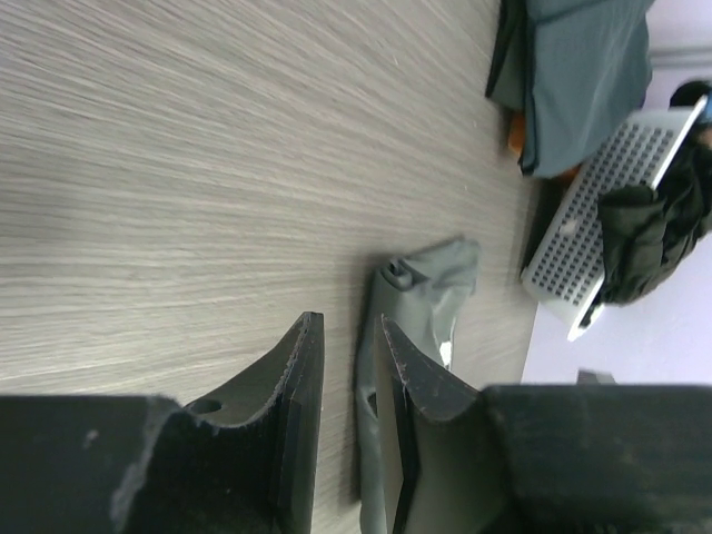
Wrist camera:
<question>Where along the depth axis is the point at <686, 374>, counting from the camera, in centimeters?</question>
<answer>71.1</answer>
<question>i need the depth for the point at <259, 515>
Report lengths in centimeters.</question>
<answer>6.3</answer>
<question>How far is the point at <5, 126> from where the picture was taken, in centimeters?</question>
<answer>14.9</answer>
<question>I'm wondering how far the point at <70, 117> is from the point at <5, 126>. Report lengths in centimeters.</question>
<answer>2.1</answer>
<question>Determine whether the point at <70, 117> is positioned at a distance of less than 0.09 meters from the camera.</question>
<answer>No</answer>
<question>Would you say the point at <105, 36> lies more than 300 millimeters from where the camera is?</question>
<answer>No</answer>
